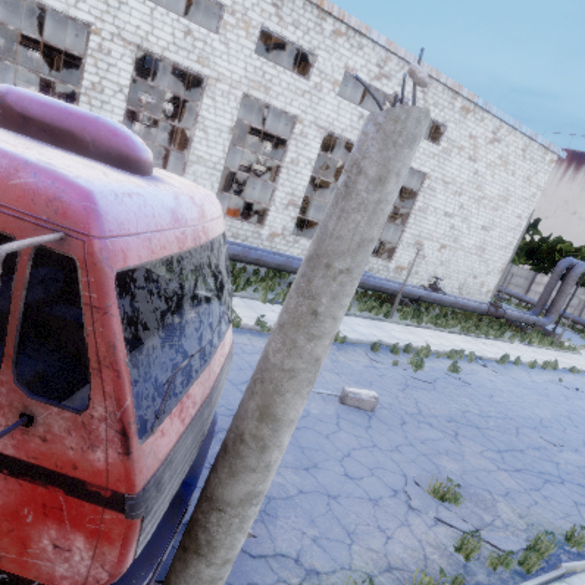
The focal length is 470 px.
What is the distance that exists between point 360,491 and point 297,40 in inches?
775

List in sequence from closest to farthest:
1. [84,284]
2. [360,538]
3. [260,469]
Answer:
1. [84,284]
2. [260,469]
3. [360,538]

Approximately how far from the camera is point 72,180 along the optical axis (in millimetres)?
2191

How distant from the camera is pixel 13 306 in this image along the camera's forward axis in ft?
7.11

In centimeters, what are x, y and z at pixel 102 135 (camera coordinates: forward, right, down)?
(316, -125, -100)

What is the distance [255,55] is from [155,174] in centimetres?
1884

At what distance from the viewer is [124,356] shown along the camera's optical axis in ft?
7.34

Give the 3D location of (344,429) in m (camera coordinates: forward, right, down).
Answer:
(9.13, 1.03, 2.77)

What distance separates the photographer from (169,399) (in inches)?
114

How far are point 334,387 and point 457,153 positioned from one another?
70.2 ft

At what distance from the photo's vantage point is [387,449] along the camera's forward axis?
8.94 metres

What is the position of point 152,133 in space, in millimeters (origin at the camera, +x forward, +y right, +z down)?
(55482, -16100, -17722)

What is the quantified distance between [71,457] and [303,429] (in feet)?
21.8

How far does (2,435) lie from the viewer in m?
2.05

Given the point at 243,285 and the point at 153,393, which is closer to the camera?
the point at 153,393

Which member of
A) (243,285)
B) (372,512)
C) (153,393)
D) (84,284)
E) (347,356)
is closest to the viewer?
(84,284)

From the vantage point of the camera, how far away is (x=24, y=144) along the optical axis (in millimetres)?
2580

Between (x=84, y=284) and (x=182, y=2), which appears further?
(x=182, y=2)

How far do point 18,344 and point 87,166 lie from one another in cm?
109

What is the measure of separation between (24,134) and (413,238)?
27.3 m

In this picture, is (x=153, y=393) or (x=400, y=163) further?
(x=400, y=163)

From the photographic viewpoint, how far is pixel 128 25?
59.1 ft

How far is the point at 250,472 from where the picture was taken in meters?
3.46
